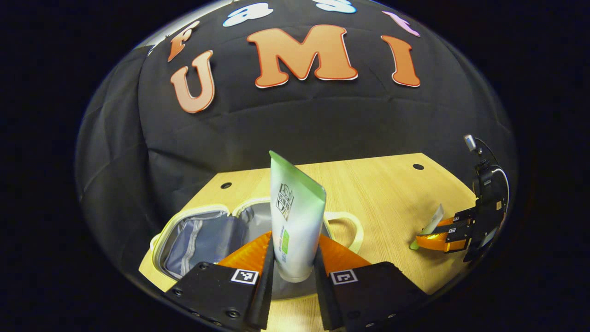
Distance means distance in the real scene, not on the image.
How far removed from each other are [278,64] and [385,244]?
69.8 cm

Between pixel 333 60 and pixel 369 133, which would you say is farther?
pixel 369 133

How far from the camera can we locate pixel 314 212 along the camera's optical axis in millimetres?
77

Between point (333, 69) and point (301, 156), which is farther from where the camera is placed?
point (301, 156)

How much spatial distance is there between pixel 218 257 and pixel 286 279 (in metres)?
0.205

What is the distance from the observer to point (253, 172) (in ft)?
2.360

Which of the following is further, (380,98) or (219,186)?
(219,186)

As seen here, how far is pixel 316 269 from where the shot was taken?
78 mm

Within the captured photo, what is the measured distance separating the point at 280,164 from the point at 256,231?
1.107 ft

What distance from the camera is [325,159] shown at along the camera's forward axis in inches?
26.09

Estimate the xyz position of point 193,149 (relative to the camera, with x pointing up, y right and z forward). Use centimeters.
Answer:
(11.8, -54.8, 65.6)

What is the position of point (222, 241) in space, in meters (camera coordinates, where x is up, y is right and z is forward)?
(-0.177, -0.155, 0.251)

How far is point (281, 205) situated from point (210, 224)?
0.377 meters

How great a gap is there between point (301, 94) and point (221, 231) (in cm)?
55.3

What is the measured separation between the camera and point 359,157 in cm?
64.3

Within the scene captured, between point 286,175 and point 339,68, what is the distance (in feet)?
1.789

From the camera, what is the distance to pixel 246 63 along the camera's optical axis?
1.309 feet

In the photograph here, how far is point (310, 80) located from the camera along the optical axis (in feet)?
1.465

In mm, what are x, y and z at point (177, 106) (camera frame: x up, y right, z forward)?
(357, -601, 505)

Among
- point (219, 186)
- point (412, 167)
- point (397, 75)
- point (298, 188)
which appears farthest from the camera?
point (219, 186)

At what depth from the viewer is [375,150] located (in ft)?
2.001

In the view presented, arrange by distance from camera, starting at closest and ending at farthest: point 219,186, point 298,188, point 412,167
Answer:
point 298,188
point 412,167
point 219,186

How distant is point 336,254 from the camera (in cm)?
9.3
